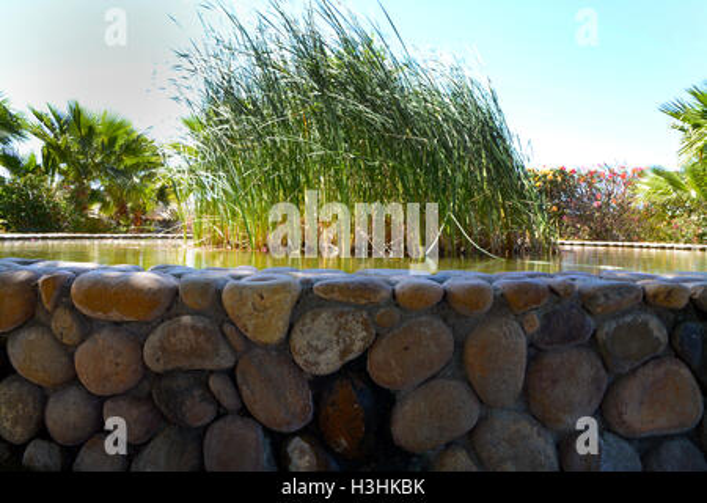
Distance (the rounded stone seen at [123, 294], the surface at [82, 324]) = 0.5 feet
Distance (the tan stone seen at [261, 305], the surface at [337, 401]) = 0.9 feet
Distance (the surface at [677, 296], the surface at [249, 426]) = 3.4 feet
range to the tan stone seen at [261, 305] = 4.1 feet
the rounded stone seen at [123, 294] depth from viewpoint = 4.2 feet
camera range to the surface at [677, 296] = 4.2 feet
